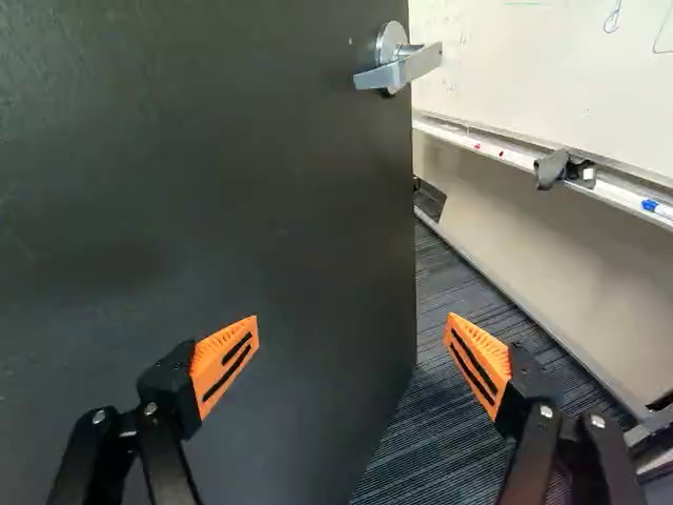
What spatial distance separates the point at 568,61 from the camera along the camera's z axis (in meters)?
0.58

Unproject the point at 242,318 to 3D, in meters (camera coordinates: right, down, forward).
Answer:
(-0.109, 0.057, 0.263)

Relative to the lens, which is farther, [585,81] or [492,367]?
[585,81]

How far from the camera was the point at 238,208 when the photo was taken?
0.751 ft

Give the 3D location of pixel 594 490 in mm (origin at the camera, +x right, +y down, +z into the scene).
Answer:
(85, 78, 80)

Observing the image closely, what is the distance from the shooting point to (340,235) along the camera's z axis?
0.37 m

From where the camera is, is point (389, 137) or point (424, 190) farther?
point (424, 190)

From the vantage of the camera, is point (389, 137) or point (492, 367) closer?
point (492, 367)

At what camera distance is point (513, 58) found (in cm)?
70.4

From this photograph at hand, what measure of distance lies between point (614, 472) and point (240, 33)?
32.3 centimetres

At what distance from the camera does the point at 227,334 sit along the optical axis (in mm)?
152

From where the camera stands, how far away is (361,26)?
294 mm

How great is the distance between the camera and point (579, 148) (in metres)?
0.62

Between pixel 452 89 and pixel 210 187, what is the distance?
1.14m

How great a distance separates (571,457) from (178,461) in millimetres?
155

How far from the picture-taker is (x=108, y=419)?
0.323 ft

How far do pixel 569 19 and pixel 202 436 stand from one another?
40.47 inches
